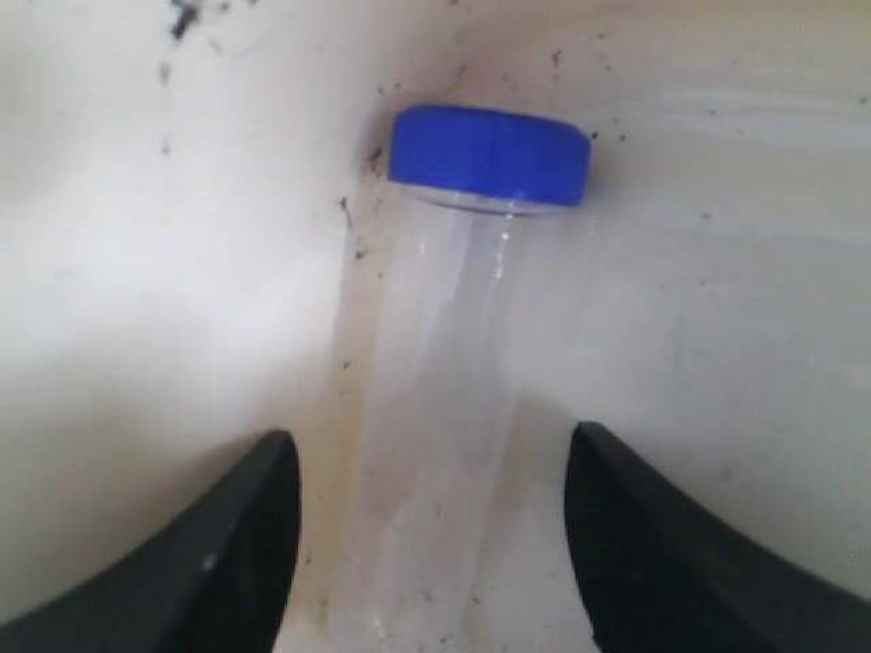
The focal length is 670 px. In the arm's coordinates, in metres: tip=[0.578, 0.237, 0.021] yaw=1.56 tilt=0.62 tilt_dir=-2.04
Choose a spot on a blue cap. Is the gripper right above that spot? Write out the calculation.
Blue cap: at (485, 153)
Where the gripper would land: (431, 474)
Error right in the picture ≈ 0.018 m
Error up in the picture ≈ 0.054 m
Picture right, in the arm's axes = (cos(yaw), sin(yaw)) = (cos(1.56), sin(1.56)) = (0.011, 1.000)
Picture up, in the arm's axes = (-sin(yaw), cos(yaw)) = (-1.000, 0.011)
Move = error right * picture right + error up * picture up = 0.018 * (0.011, 1.000) + 0.054 * (-1.000, 0.011) = (-0.054, 0.019) m
Goal = tip + move = (0.578, 0.237) + (-0.054, 0.019) = (0.524, 0.256) m
Length of the move = sqrt((-0.054)^2 + 0.019^2) = 0.057 m
Lined up (within 0.02 m)? 0.057 >= 0.02, so no
